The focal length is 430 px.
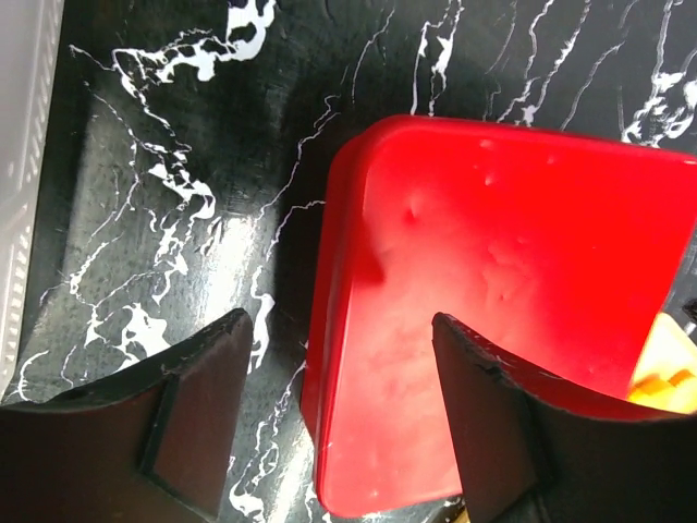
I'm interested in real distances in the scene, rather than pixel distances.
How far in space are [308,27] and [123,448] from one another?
167 mm

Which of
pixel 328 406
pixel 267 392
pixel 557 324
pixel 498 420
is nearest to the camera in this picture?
pixel 498 420

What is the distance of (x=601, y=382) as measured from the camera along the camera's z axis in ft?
0.741

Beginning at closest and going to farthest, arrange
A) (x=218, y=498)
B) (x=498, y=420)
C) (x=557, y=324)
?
(x=498, y=420) < (x=218, y=498) < (x=557, y=324)

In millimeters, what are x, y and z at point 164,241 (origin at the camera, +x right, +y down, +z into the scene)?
(-81, -11, 185)

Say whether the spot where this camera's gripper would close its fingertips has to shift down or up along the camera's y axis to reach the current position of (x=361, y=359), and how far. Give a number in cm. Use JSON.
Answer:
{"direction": "down", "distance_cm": 1.9}

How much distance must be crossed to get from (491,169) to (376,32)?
8.1cm

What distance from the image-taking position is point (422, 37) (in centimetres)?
19.2

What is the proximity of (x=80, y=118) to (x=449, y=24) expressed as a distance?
0.161 meters

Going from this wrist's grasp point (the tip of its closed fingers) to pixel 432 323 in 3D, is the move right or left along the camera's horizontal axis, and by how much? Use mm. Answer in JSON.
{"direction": "right", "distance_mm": 33}

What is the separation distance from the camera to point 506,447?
8.4cm

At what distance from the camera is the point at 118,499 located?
66 millimetres

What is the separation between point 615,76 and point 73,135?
28.0cm

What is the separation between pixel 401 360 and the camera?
0.590 feet

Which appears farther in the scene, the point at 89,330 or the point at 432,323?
the point at 89,330

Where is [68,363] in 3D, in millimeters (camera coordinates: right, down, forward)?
(-128, 45, 191)

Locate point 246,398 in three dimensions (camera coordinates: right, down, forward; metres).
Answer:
(-0.058, 0.075, 0.238)

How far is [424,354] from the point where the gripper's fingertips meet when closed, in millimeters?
51

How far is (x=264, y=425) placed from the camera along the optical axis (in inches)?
9.92

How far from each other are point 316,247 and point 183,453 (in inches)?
5.49

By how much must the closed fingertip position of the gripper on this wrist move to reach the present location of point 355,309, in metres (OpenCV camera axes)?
(0.004, -0.002, 0.014)

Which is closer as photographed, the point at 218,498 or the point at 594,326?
the point at 218,498

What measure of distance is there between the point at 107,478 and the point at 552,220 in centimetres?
17.6

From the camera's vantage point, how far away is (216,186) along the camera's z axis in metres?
0.184

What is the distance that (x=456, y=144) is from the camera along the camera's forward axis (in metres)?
0.152

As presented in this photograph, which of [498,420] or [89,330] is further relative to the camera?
[89,330]

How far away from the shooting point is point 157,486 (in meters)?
0.074
